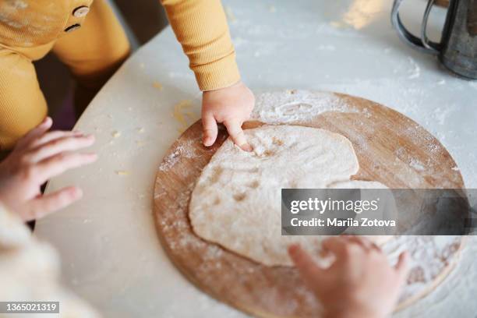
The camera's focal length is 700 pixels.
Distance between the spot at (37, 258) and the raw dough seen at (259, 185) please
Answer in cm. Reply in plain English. ~22.7 cm
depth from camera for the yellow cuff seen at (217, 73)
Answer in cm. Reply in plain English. About 76.7 cm from the camera.
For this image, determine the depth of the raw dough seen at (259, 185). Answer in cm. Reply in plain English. It's about 68.6 cm away.
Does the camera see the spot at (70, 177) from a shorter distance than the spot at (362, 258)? No.
